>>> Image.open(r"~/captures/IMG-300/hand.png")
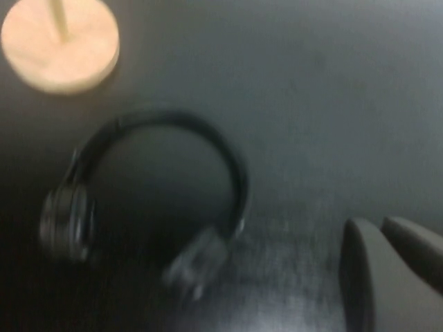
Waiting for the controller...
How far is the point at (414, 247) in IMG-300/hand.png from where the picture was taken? 3.7 inches.
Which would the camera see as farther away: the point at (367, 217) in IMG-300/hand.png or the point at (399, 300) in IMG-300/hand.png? The point at (367, 217) in IMG-300/hand.png.
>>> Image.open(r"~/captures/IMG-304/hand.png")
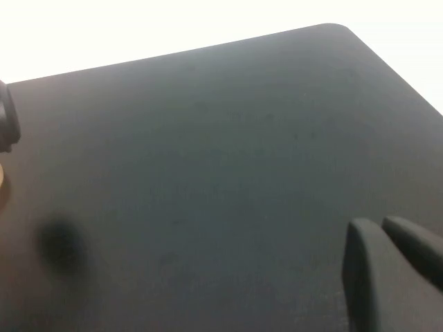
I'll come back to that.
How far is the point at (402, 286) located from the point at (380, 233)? 1.1 inches.
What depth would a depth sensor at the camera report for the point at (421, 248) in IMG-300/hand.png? 3.7 inches.
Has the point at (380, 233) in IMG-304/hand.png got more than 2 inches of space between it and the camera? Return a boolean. True
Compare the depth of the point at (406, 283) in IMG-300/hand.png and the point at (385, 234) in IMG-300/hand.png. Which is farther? The point at (385, 234) in IMG-300/hand.png.
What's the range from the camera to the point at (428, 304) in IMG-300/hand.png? 2.7 inches.
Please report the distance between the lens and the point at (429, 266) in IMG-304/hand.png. 3.4 inches.
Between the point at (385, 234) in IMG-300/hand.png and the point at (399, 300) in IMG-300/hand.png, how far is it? 1.4 inches.
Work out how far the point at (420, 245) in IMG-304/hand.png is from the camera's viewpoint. 3.7 inches.
